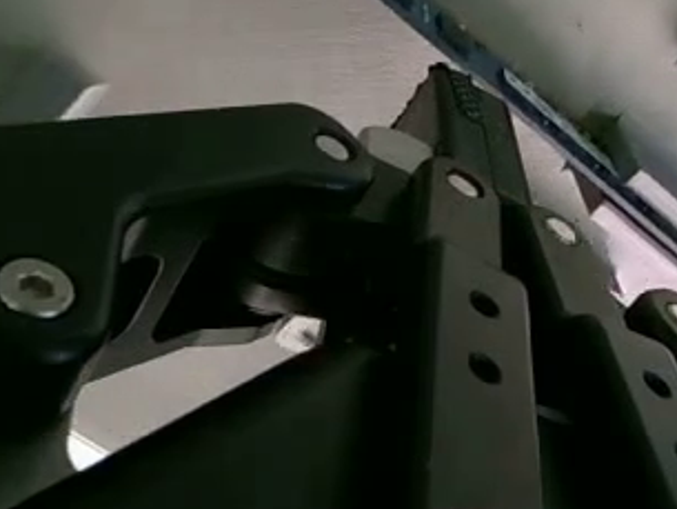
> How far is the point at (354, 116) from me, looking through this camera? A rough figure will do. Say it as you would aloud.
Twenty centimetres.
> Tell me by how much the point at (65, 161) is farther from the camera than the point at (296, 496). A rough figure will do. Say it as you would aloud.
Two centimetres.
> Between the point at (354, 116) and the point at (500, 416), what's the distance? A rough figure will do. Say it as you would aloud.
Thirteen centimetres.
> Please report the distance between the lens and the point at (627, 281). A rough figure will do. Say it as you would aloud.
Twenty-one centimetres.
